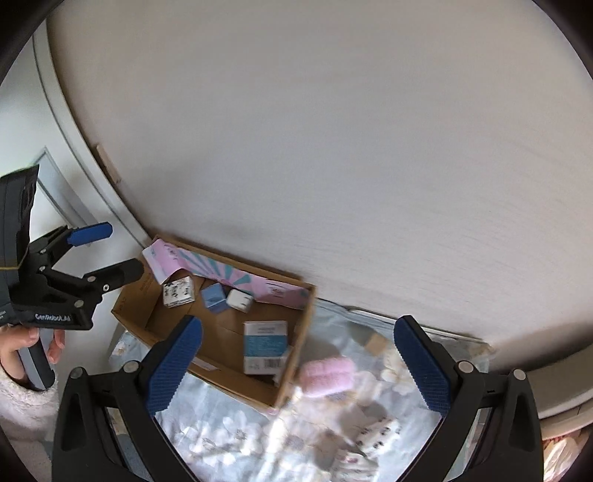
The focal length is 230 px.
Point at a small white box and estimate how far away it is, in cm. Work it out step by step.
Position in the image: (240, 299)
Edge pixels: (227, 295), (251, 306)
Apparent span = sqrt((251 - 227)**2 + (306 - 295)**2) = 26 px
Real span ~ 4.5 cm
Depth = focal length * real span / apparent span = 230 * 4.5 / 26 = 39.8 cm
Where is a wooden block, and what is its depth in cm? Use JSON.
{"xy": [376, 343], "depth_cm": 31.1}
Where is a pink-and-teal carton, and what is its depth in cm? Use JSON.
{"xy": [237, 276], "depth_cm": 34.8}
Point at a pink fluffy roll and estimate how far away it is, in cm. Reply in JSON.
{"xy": [326, 376], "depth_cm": 27.9}
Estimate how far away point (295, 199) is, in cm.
20.6
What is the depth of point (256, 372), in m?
0.298
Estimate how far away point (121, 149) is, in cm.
23.2
